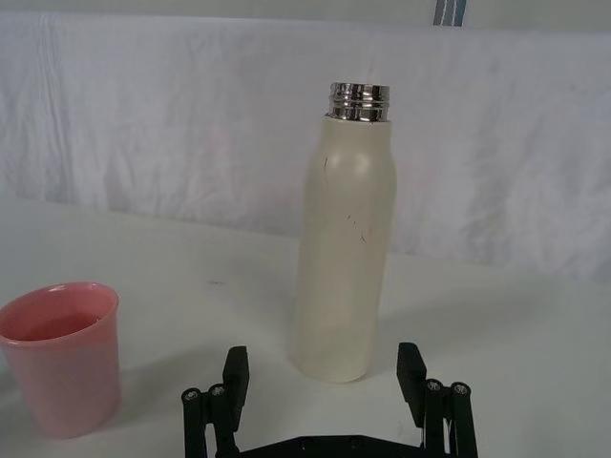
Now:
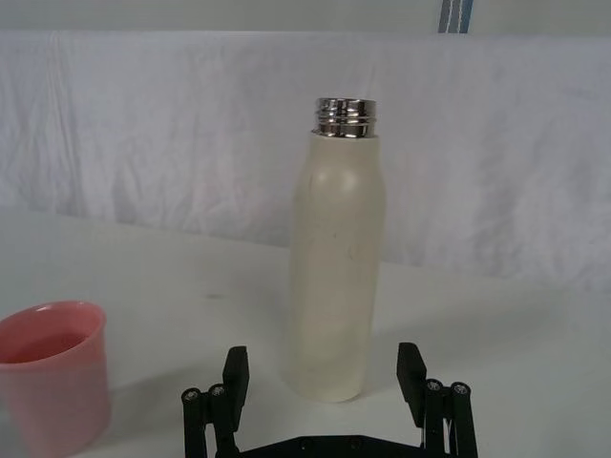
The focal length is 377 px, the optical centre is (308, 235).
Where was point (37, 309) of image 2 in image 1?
[50, 289]
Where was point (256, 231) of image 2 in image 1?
[252, 220]
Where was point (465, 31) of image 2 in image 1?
[459, 24]
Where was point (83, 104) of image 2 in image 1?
[75, 89]
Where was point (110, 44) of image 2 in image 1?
[104, 28]
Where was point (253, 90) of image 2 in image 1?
[251, 78]
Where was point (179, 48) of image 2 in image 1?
[175, 34]
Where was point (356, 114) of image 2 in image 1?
[371, 98]
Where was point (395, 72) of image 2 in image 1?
[394, 64]
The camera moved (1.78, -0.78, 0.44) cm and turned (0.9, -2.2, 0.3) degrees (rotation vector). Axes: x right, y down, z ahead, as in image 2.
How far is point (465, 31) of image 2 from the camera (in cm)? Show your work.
Match in image 1: (459, 24)
Lens distortion: small
Without the rotation = (459, 24) rotated by (-0.9, 2.2, -0.3) degrees = (474, 28)
Disparity in x = 474 - 465 = 9 px, too small to triangulate
Estimated depth ≈ 64.6 cm
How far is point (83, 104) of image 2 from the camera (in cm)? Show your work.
Match in image 1: (75, 89)
Lens distortion: small
Without the rotation = (75, 89) rotated by (-0.9, 2.2, -0.3) degrees = (95, 100)
Disparity in x = 95 - 83 = 12 px
Pixels from centre = 95 - 308 = -213 px
Depth = (focal length * move right - pixels from centre * move ahead) / disparity = (377 * 1.78 - (-213) * 0.44) / 12 = (671.06 - (-93.72)) / 12 = 764.78 / 12 = 63.7 cm
